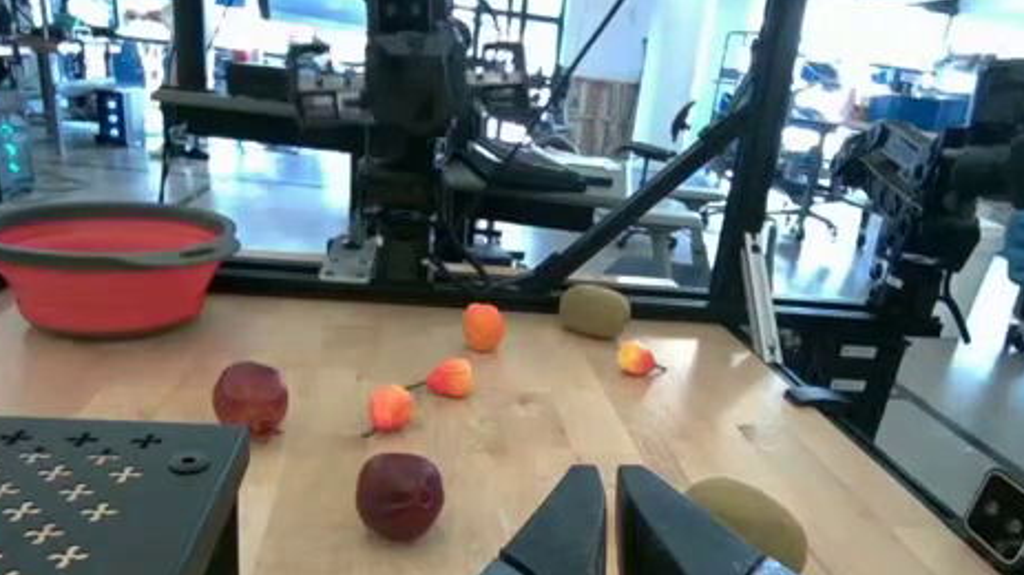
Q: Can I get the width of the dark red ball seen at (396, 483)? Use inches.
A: Roughly 1.8 inches
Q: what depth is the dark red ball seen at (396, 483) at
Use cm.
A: Roughly 36.9 centimeters
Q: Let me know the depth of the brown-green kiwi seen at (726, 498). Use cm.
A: Roughly 37.6 centimeters
